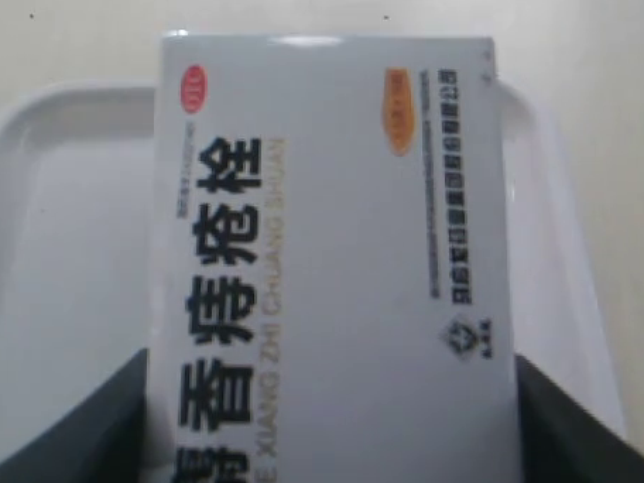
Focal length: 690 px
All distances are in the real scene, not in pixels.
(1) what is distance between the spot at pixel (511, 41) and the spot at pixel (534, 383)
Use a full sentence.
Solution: The distance of the spot at pixel (511, 41) from the spot at pixel (534, 383) is about 0.191 m.
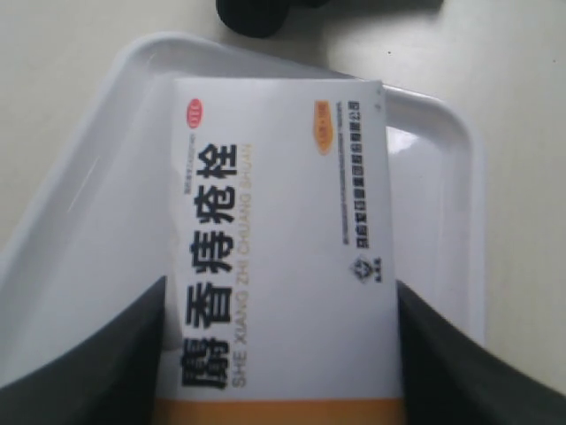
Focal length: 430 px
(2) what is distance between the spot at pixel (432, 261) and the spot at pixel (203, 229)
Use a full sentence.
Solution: The distance of the spot at pixel (432, 261) from the spot at pixel (203, 229) is about 0.138 m.
